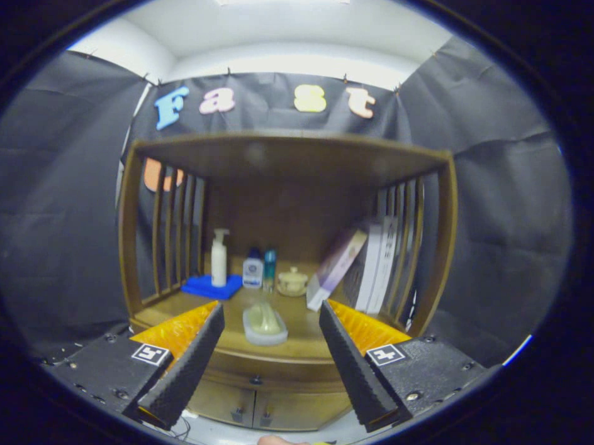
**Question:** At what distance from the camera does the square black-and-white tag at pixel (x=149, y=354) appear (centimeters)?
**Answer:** Approx. 4.9 centimeters.

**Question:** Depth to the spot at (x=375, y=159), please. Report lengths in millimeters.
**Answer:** Approx. 312 millimeters.

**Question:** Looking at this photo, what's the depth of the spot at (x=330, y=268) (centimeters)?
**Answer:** Approx. 46.7 centimeters.

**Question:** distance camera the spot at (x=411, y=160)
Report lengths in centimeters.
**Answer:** Approx. 28.4 centimeters.

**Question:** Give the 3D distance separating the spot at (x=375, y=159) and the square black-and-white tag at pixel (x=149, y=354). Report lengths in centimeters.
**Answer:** Approx. 38.0 centimeters.

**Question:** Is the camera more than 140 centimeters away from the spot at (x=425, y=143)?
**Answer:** No.

